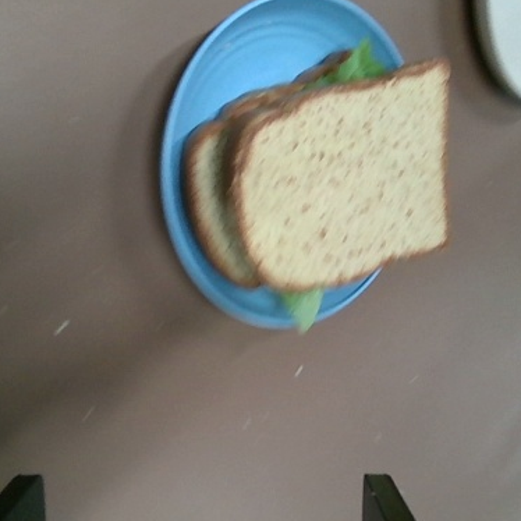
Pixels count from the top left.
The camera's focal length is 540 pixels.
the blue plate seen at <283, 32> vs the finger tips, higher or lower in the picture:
Higher.
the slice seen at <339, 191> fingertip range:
0.193 m.
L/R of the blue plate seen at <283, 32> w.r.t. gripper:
Right.
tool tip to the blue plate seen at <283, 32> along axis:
0.174 m.
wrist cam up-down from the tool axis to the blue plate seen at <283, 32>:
0.196 m up.
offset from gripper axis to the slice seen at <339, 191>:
0.066 m right / 0.101 m up.
